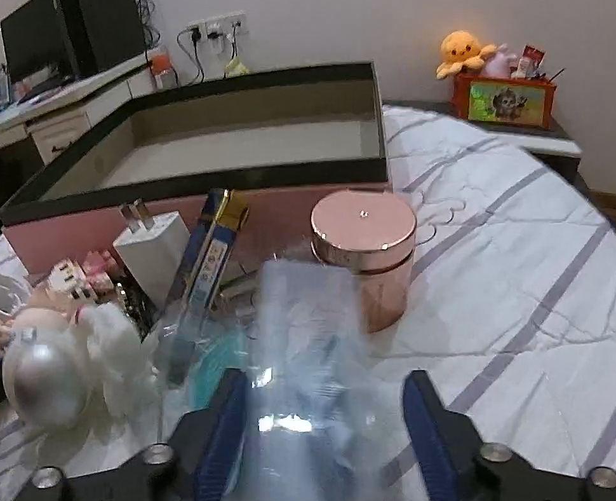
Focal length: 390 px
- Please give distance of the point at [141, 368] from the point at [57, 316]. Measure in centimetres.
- 6.3cm
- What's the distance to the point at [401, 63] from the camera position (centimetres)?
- 126.1cm
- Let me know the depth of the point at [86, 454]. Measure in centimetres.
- 13.7cm
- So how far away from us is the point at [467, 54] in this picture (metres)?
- 1.029m
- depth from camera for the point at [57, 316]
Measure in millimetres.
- 177mm
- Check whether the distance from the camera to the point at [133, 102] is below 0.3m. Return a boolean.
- False
